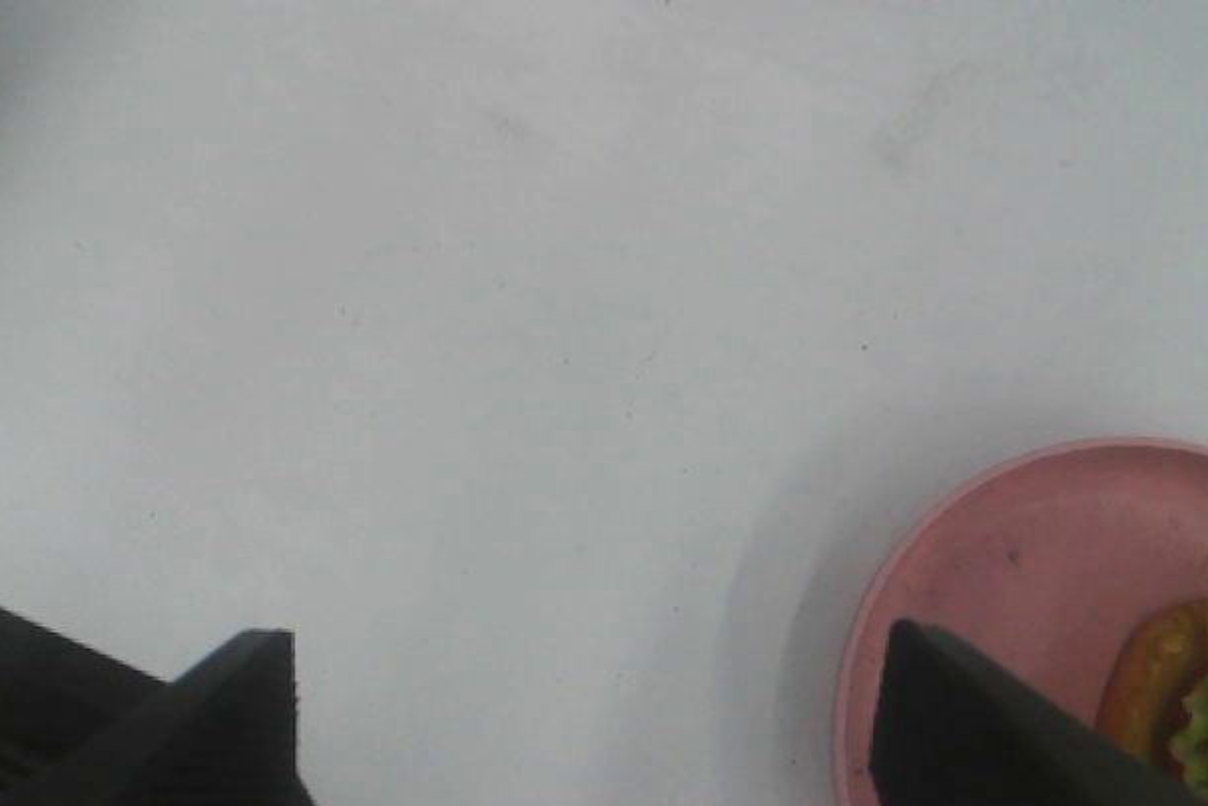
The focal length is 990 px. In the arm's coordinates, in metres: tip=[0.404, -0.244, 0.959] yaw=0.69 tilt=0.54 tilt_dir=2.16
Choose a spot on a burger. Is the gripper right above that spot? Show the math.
Burger: at (1185, 697)
Where the gripper would land: (531, 649)
Gap right in the picture ~ 0.181 m
Gap up in the picture ~ -0.011 m
Picture right, in the arm's axes = (cos(yaw), sin(yaw)) = (cos(0.69), sin(0.69)) = (0.771, 0.637)
Picture up, in the arm's axes = (-sin(yaw), cos(yaw)) = (-0.637, 0.771)
Move = gap right * picture right + gap up * picture up = 0.181 * (0.771, 0.637) + (-0.011) * (-0.637, 0.771) = (0.147, 0.107) m
New position = tip + move = (0.404, -0.244) + (0.147, 0.107) = (0.551, -0.137) m
Distance to move = sqrt(0.147**2 + 0.107**2) = 0.182 m
Lined up (within 0.02 m)? 0.182 >= 0.02, so no
